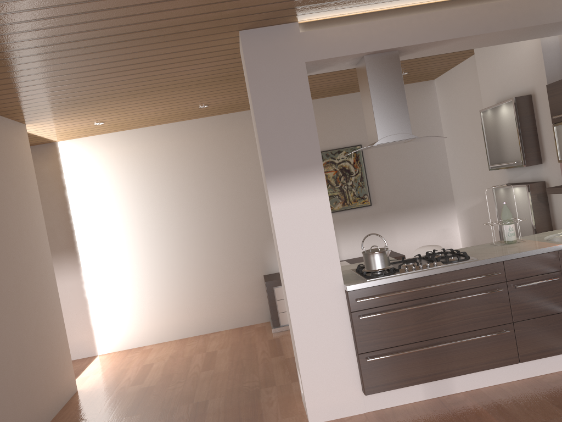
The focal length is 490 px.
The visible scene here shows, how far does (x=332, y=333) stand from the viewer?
10.9ft

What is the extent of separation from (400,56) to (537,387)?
2.50 meters

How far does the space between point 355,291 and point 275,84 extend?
4.86 feet

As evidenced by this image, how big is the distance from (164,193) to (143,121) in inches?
36.8

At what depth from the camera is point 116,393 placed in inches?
182

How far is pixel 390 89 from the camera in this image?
340 cm

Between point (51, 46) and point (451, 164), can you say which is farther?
point (451, 164)

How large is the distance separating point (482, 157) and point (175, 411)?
412cm

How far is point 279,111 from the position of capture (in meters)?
3.27

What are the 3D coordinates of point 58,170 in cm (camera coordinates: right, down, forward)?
(-275, -50, 601)

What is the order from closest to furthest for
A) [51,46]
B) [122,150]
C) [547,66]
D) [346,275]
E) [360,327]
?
[51,46] < [360,327] < [346,275] < [547,66] < [122,150]

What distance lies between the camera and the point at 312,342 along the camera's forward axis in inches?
131

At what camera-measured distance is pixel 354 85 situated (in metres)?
5.78

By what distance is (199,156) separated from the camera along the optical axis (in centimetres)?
614

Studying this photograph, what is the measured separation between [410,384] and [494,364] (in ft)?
1.96

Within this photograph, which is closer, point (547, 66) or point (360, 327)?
point (360, 327)

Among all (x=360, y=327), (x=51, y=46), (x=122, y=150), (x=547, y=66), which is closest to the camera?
(x=51, y=46)

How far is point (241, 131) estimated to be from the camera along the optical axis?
6170 millimetres

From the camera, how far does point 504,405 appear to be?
3.13 m

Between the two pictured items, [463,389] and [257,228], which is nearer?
[463,389]

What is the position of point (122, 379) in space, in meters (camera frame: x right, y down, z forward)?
(-1.63, 1.73, 4.98)

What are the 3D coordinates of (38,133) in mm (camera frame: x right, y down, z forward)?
(-2659, -846, 5342)

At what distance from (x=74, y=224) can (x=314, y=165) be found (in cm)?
394
